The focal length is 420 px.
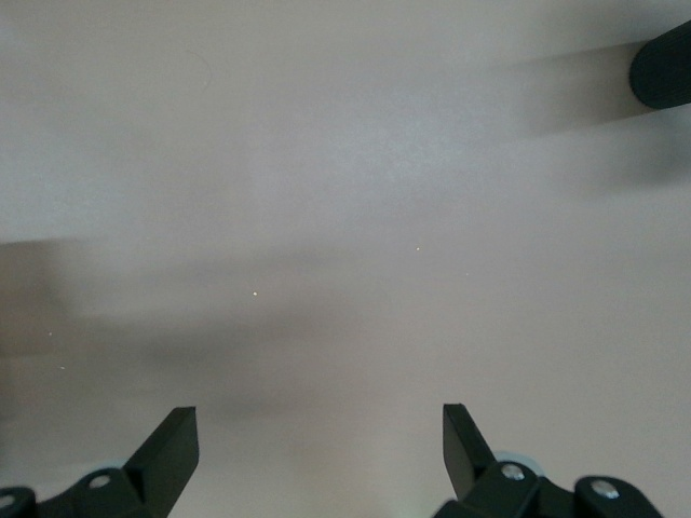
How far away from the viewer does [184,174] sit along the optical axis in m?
0.583

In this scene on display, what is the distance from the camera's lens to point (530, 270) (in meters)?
0.611

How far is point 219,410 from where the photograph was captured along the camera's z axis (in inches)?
25.23

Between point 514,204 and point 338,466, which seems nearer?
point 514,204

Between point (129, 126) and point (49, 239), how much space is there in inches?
7.92

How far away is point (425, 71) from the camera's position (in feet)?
1.856

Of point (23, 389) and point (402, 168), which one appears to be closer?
point (402, 168)

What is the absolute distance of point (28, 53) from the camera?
0.555m

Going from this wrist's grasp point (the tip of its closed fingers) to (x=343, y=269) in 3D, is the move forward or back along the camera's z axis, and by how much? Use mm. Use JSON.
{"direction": "forward", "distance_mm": 444}

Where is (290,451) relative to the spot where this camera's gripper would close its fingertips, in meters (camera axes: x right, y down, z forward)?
(-0.079, 0.241, 0.490)

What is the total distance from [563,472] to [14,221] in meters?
0.915

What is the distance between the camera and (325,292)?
24.13 inches

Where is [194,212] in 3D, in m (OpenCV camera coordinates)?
(-0.218, -0.069, 0.592)

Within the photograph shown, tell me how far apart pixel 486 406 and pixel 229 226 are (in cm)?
47.5

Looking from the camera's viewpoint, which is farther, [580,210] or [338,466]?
[338,466]

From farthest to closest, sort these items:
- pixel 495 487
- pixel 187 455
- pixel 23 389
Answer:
pixel 23 389 → pixel 187 455 → pixel 495 487

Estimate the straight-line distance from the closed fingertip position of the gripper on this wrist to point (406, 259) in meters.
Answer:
0.457

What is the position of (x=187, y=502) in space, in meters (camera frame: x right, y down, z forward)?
(-0.259, 0.389, 0.666)

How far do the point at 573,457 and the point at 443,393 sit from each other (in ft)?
0.794

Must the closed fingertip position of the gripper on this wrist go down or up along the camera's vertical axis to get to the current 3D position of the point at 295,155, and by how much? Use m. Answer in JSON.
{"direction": "up", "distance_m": 0.206}

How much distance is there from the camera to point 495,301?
0.618 meters

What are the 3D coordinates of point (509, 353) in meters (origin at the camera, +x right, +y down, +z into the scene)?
(0.244, 0.141, 0.632)

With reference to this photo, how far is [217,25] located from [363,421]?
605 mm

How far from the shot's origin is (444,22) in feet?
1.823

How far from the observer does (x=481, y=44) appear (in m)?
0.561

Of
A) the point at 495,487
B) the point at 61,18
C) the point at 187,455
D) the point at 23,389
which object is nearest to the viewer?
the point at 495,487

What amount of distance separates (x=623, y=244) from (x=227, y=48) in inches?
24.62
